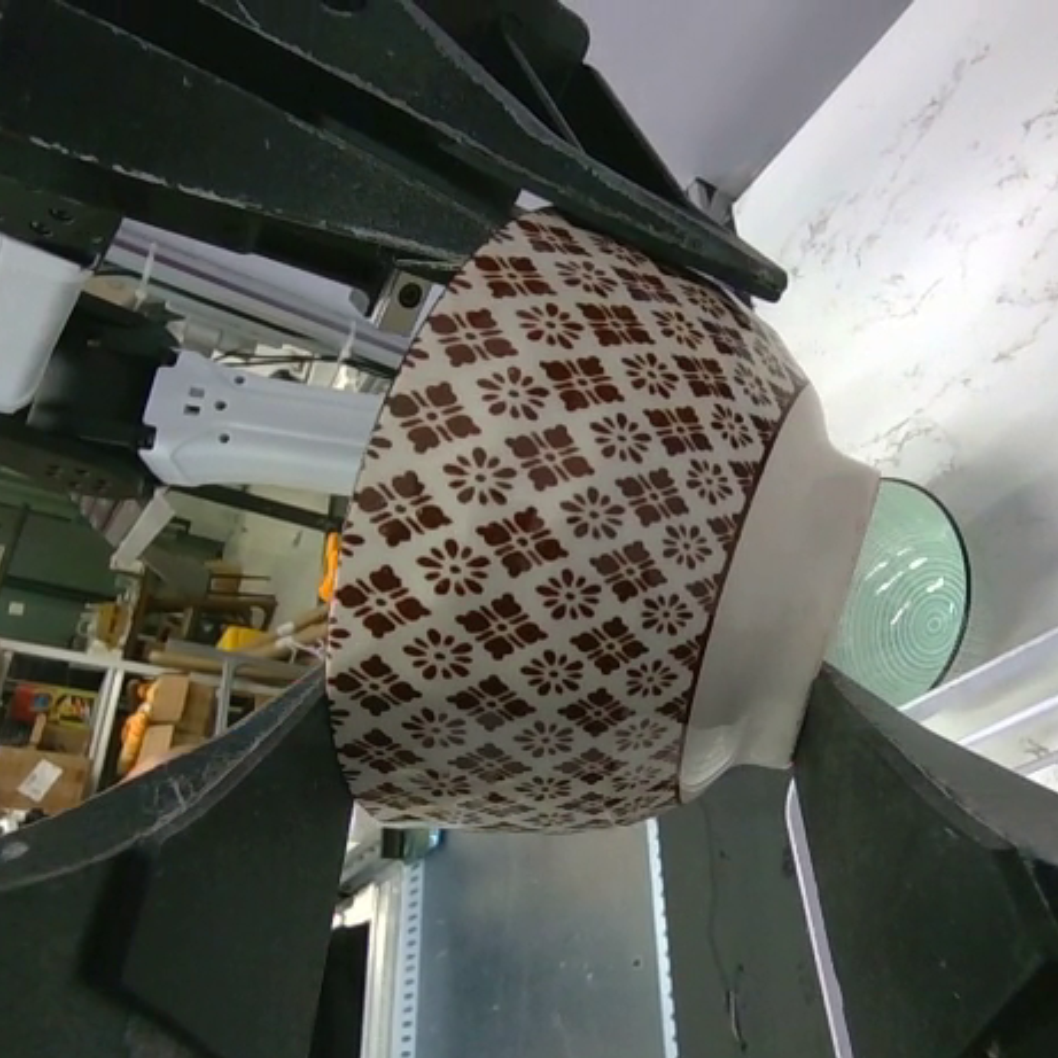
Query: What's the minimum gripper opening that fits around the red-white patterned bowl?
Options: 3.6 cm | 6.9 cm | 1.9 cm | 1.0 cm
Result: 6.9 cm
